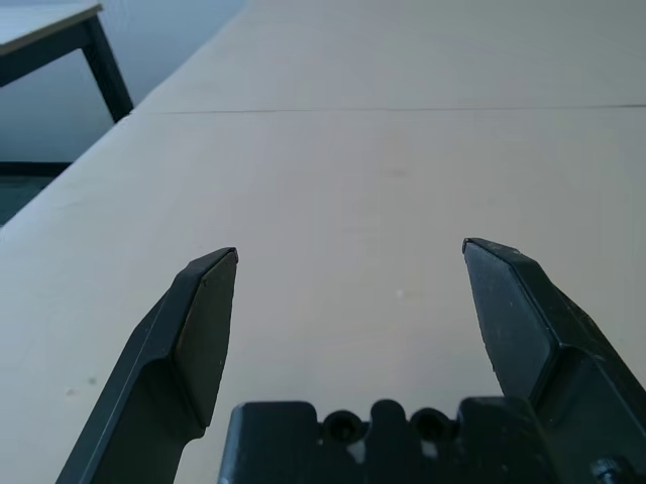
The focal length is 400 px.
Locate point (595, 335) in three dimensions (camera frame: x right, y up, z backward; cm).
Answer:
(5.1, -1.7, -7.4)

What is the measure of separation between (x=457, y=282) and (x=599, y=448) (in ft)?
0.484

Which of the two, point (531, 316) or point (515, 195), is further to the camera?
point (515, 195)

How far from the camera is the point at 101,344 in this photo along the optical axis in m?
0.190

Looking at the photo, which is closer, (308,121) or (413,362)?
(413,362)

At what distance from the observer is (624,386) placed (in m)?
0.065

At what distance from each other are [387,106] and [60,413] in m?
0.344

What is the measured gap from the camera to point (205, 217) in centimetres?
26.1

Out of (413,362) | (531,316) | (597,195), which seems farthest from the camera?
(597,195)

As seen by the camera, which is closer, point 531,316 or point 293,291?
point 531,316

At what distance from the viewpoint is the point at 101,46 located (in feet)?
3.068

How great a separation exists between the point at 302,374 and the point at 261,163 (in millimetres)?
184

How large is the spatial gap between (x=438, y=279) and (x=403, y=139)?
15.8 centimetres

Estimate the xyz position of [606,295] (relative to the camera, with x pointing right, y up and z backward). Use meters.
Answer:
(0.146, -0.027, -0.204)

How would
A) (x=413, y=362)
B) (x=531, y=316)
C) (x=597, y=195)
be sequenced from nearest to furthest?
(x=531, y=316) < (x=413, y=362) < (x=597, y=195)

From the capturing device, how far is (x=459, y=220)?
9.95 inches

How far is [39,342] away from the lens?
191 mm

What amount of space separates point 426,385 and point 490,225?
12.2cm

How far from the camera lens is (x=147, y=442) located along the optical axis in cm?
7.2

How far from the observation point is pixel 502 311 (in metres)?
0.095

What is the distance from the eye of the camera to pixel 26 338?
0.636ft

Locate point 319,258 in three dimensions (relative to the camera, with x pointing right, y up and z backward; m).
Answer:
(-0.003, -0.008, -0.229)

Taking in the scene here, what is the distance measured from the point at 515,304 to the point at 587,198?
8.95 inches
